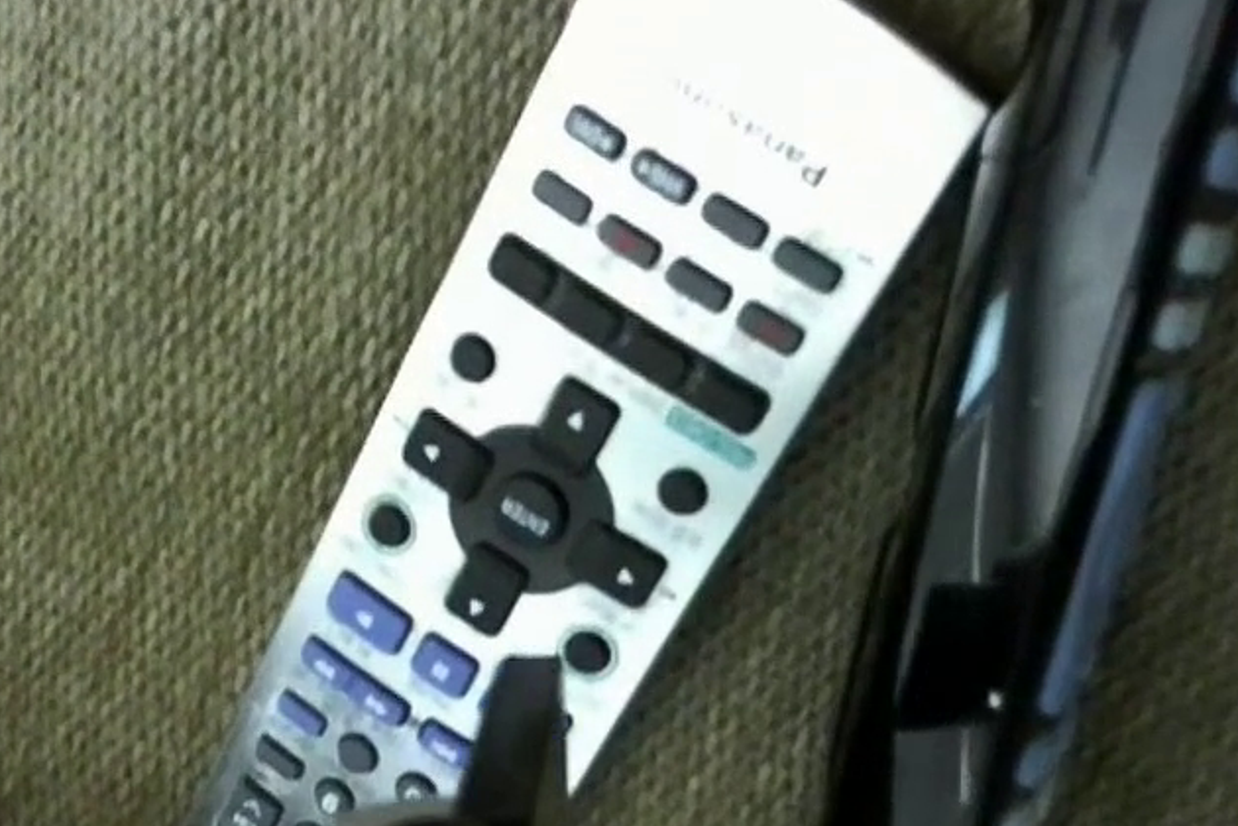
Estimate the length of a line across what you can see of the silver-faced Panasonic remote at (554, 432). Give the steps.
Physical size ≈ 5.1 cm
Edge pixels: (403, 360), (739, 522)
Size in pixels = √((739 - 403)² + (522 - 360)²) = 373 px
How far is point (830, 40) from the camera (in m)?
0.172
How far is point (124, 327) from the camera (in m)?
0.221
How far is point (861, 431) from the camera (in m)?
0.206
